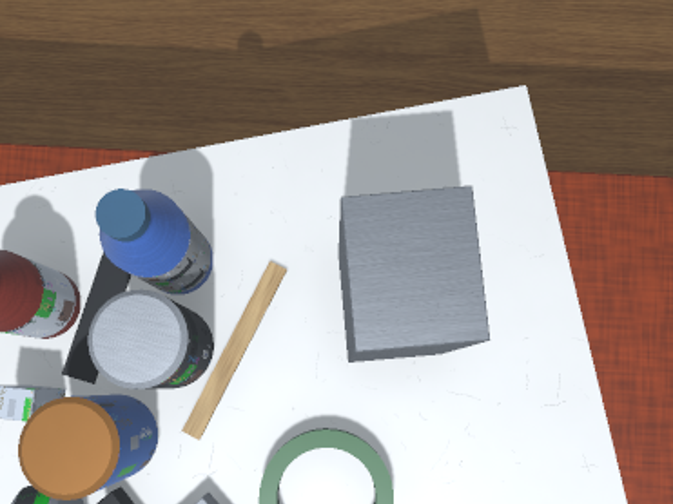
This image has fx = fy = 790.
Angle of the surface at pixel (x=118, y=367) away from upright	88°
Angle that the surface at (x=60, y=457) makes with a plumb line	90°
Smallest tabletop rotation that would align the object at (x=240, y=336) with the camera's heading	25°
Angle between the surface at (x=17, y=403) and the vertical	90°
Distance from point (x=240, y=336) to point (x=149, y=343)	12.6 cm
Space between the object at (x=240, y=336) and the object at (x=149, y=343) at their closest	0.5 cm
